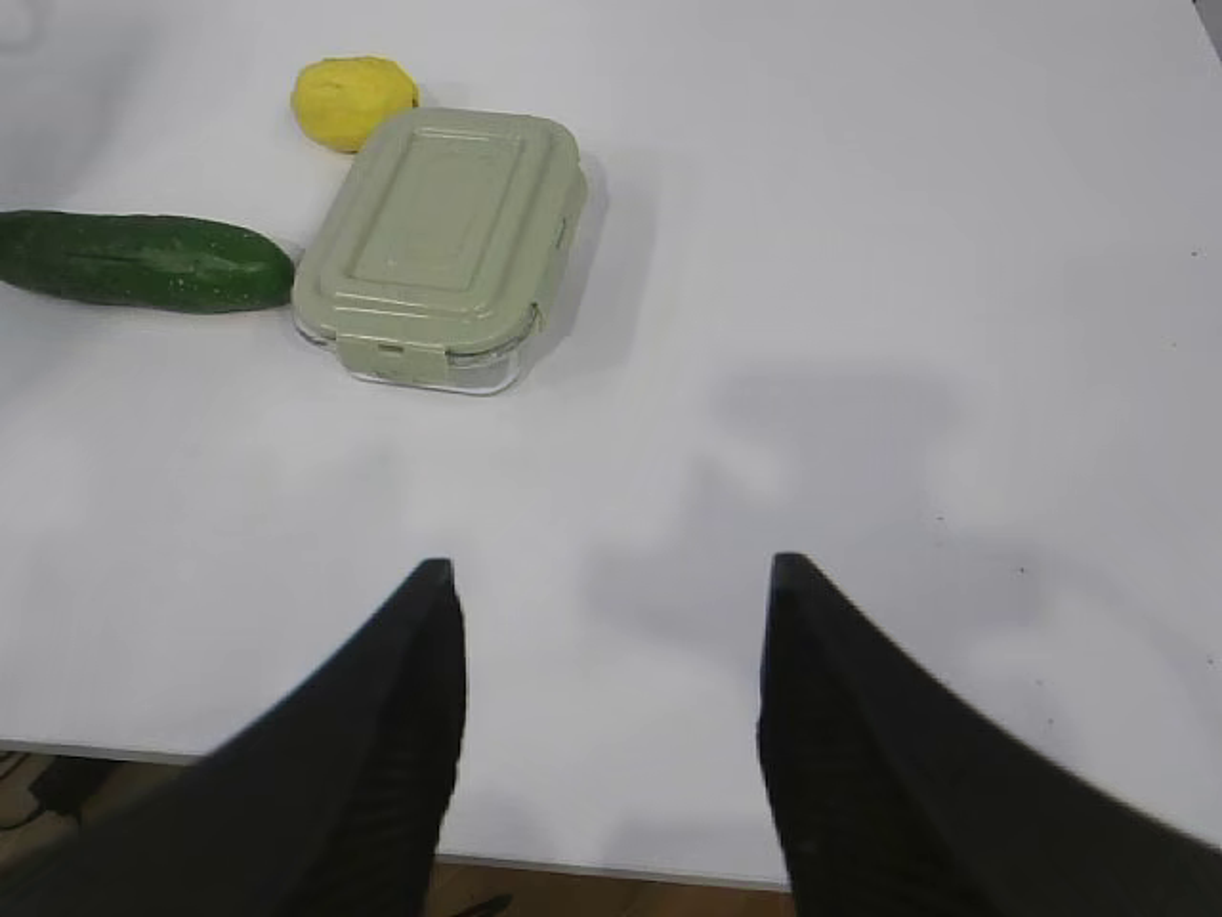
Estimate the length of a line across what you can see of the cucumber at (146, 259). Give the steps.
Real span ≈ 4.2 cm
Edge pixels: (144, 306), (148, 217)
Apparent span = sqrt((148 - 144)^2 + (306 - 217)^2) = 89 px
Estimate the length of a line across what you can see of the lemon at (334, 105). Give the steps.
Real span ≈ 6.0 cm
Edge pixels: (304, 129), (392, 61)
Apparent span = sqrt((392 - 304)^2 + (129 - 61)^2) = 111 px
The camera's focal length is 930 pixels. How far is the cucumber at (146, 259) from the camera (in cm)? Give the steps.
Distance = focal length * real span / apparent span = 930 * 4.2 / 89 = 43.9 cm
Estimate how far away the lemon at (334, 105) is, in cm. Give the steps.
Distance = focal length * real span / apparent span = 930 * 6.0 / 111 = 50.3 cm
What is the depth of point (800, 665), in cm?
9.7
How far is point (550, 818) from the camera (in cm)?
32.6
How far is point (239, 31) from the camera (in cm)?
58.5
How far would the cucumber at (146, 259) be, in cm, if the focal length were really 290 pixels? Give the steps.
Distance = focal length * real span / apparent span = 290 * 4.2 / 89 = 13.7 cm
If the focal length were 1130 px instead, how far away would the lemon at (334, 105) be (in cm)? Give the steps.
Distance = focal length * real span / apparent span = 1130 * 6.0 / 111 = 61.1 cm
